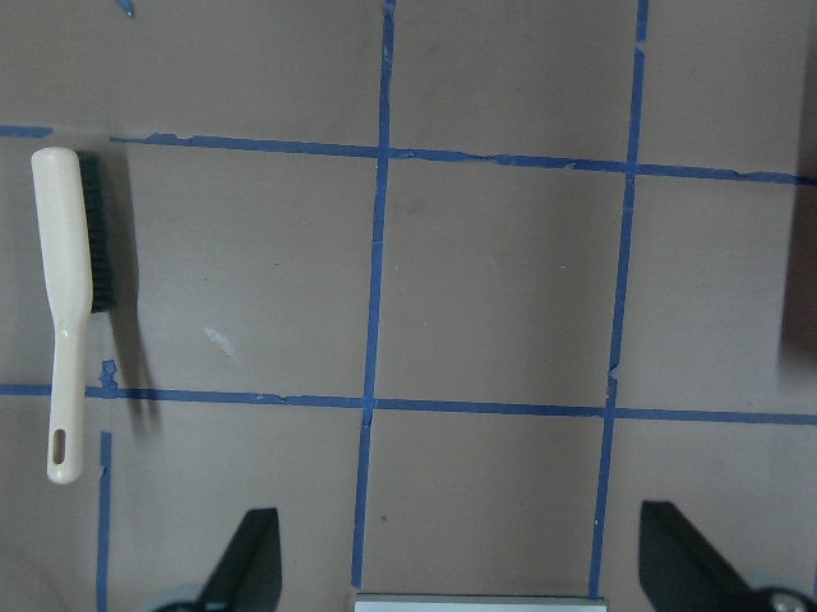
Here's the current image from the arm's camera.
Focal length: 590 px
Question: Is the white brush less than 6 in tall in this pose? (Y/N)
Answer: Y

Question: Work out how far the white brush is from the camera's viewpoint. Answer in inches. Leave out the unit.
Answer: 18.5

